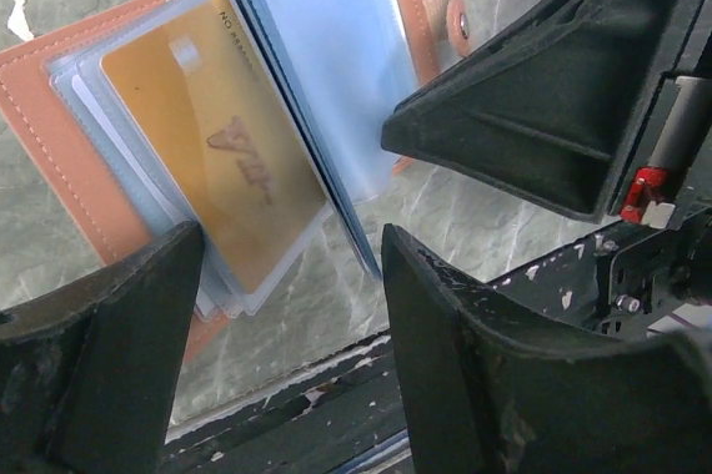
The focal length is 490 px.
**Question:** Check whether the card at (x=210, y=115) measures more than 20 mm from side to side. (yes/no)
**Answer:** Yes.

**Question:** How long is the card at (x=210, y=115) in reality? Use millimetres. Number only.
**Answer:** 94

